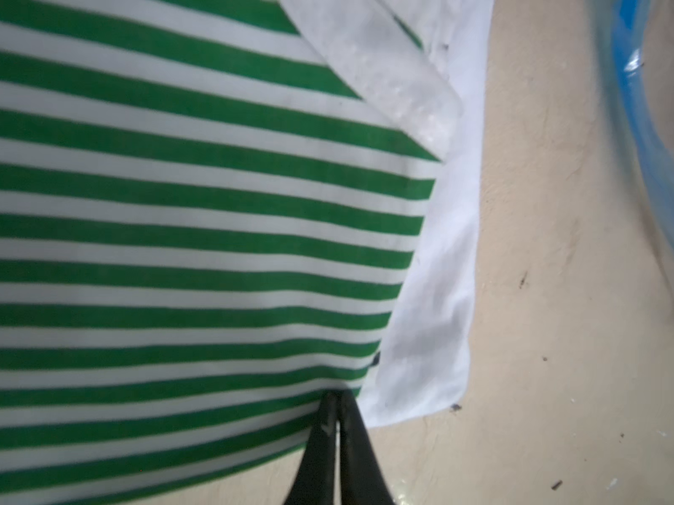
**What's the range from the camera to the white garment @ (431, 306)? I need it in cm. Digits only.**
10.2

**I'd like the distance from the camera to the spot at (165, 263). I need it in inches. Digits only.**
2.6

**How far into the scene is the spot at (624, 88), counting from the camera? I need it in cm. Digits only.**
11.9

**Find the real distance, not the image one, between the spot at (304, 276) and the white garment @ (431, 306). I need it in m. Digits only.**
0.051

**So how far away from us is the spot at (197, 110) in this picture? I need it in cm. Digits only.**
6.1

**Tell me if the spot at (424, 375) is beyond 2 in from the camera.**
Yes

